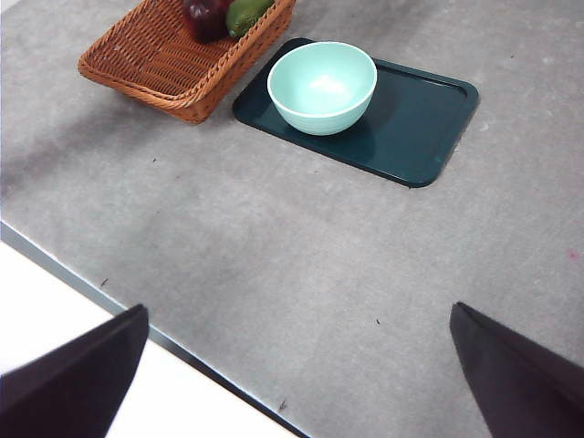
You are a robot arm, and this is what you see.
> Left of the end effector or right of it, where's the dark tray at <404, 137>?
right
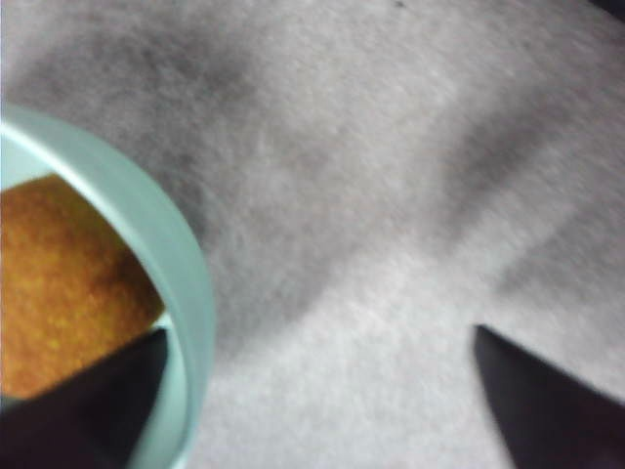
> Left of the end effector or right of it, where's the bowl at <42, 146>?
left
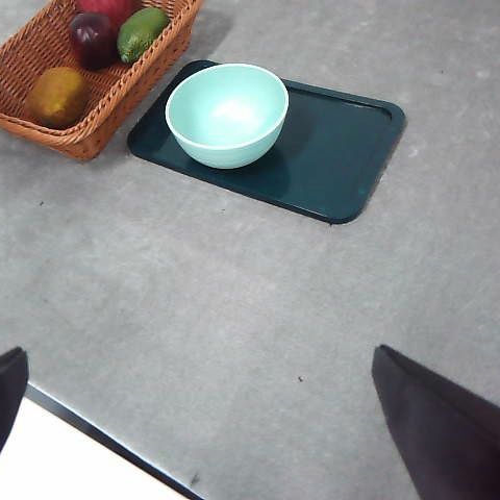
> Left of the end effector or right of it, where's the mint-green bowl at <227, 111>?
right
